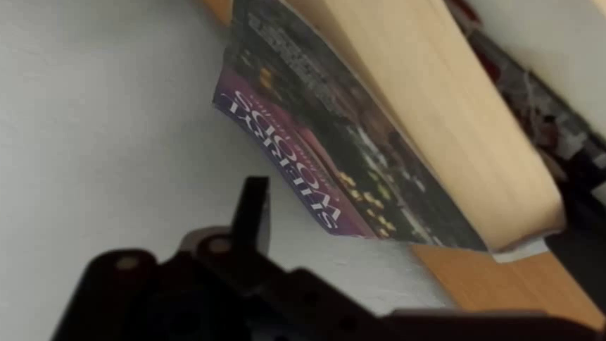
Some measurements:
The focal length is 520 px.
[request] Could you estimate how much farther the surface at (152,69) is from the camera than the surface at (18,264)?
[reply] 0.067 m.
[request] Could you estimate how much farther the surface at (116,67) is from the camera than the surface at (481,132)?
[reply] 0.203 m.
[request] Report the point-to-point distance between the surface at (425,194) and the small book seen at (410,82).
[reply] 0.037 m.
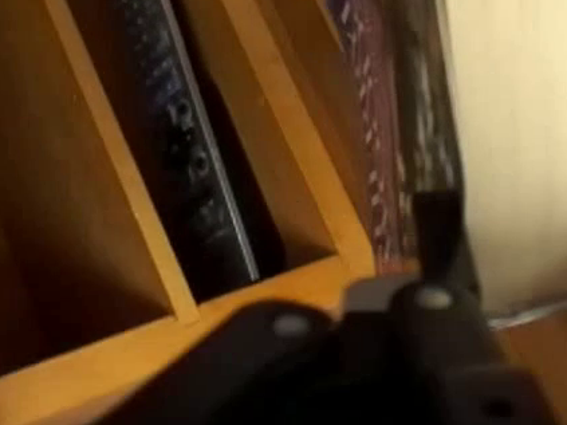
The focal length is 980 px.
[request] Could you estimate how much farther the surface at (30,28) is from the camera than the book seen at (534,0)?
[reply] 0.287 m.
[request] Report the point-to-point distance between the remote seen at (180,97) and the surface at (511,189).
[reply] 0.337 m.
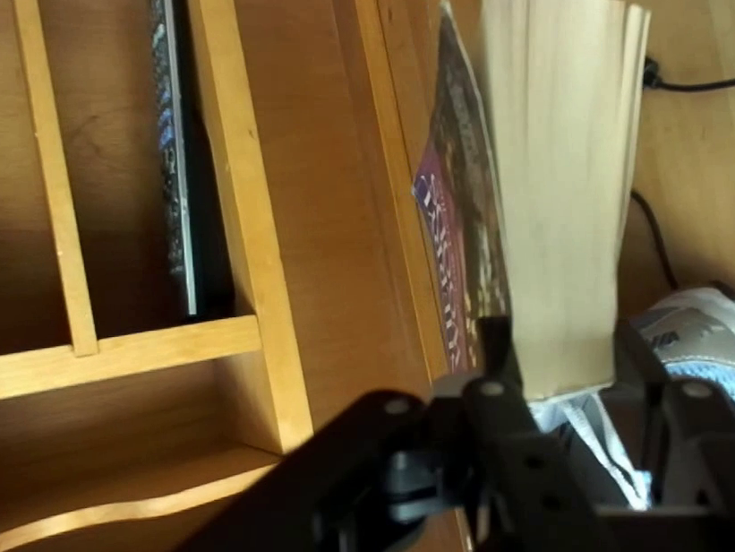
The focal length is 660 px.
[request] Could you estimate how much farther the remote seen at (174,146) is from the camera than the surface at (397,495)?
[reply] 0.256 m.
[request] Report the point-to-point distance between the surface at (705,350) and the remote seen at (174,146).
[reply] 0.287 m.
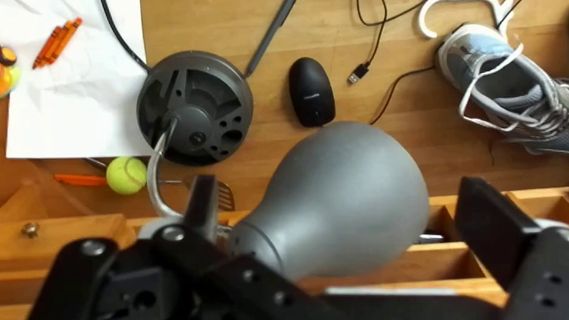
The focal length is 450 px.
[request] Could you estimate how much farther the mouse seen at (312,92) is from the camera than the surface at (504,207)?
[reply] 0.504 m.
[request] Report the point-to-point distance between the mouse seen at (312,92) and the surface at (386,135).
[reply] 0.300 m.
